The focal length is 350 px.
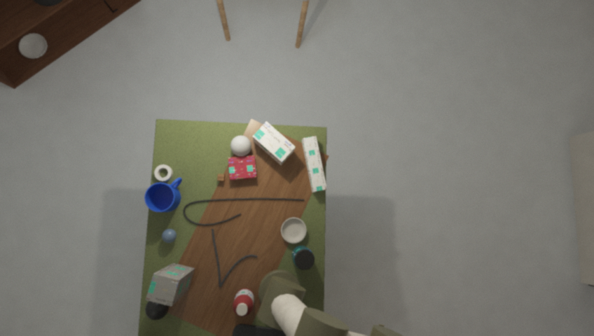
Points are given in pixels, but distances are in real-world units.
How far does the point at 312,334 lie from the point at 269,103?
136.5cm

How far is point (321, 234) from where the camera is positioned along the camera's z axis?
1.14m

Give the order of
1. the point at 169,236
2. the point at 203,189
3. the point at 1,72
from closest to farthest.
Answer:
the point at 169,236 < the point at 203,189 < the point at 1,72

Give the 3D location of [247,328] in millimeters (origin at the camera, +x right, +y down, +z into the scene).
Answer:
(-153, 498, 1069)

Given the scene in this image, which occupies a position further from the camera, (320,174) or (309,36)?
(309,36)

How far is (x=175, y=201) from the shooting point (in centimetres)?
105.3

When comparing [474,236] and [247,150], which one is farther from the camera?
[474,236]

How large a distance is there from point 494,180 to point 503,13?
100.2cm

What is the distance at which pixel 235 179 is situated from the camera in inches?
44.03

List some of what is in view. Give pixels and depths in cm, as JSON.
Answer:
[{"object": "jar", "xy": [302, 257], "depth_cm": 101.8}, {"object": "ball", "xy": [155, 310], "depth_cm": 100.1}, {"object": "box", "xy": [169, 284], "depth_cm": 89.2}]

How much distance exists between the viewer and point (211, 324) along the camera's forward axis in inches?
42.17

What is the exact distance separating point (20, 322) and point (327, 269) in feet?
4.80

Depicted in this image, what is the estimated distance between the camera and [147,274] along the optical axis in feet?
3.53

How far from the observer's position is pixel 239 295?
1.01 metres

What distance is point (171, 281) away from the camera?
89.3 cm

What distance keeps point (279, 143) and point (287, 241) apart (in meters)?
0.31

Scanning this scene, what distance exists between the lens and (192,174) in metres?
1.13

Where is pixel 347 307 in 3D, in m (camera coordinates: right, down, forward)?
(0.256, 0.705, 1.742)
